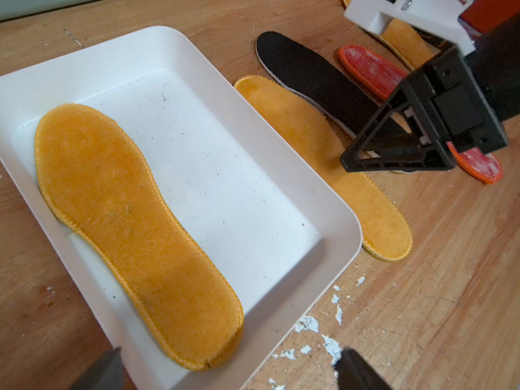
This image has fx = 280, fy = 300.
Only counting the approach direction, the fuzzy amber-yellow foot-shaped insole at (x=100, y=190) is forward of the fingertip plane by 6 in.
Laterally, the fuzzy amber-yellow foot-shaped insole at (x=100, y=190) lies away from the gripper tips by 4 in to the left.
